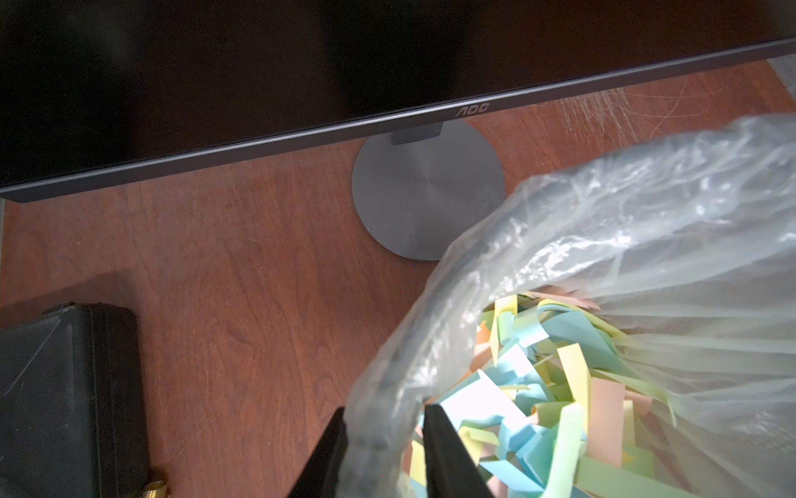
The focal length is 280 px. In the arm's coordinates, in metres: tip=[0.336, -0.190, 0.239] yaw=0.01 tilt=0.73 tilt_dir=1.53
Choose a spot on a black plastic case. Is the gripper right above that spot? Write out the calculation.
Black plastic case: at (73, 424)
Where the gripper would land: (393, 409)
Error right in the picture ≈ -0.270 m
Error up in the picture ≈ -0.047 m
Picture right, in the arm's axes = (cos(yaw), sin(yaw)) = (cos(0.01), sin(0.01)) = (1.000, 0.010)
Picture up, in the arm's axes = (-sin(yaw), cos(yaw)) = (-0.010, 1.000)
Move = error right * picture right + error up * picture up = -0.270 * (1.000, 0.010) + (-0.047) * (-0.010, 1.000) = (-0.270, -0.050) m
Target = tip + move = (0.336, -0.190) + (-0.270, -0.050) = (0.066, -0.240) m
Length of the move = sqrt((-0.270)^2 + (-0.050)^2) = 0.275 m
Lined up (within 0.02 m)? 0.275 >= 0.02, so no
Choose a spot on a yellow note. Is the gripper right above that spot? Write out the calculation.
Yellow note: at (570, 355)
Where the gripper would land: (393, 409)
Error right in the picture ≈ 0.118 m
Error up in the picture ≈ 0.009 m
Picture right, in the arm's axes = (cos(yaw), sin(yaw)) = (cos(0.01), sin(0.01)) = (1.000, 0.010)
Picture up, in the arm's axes = (-sin(yaw), cos(yaw)) = (-0.010, 1.000)
Move = error right * picture right + error up * picture up = 0.118 * (1.000, 0.010) + 0.009 * (-0.010, 1.000) = (0.118, 0.010) m
Target = tip + move = (0.336, -0.190) + (0.118, 0.010) = (0.454, -0.180) m
Length of the move = sqrt(0.118^2 + 0.010^2) = 0.118 m
Lined up (within 0.02 m)? 0.118 >= 0.02, so no
